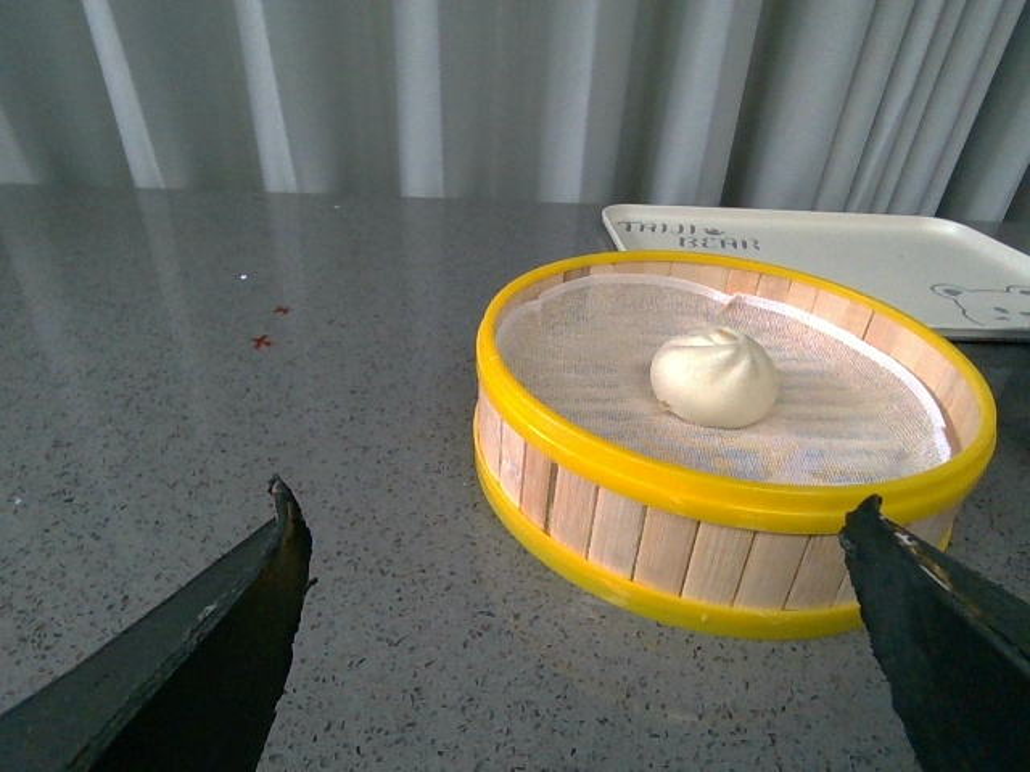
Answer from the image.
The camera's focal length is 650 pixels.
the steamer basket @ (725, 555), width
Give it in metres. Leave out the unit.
0.176
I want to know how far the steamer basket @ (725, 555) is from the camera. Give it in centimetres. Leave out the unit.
21.1
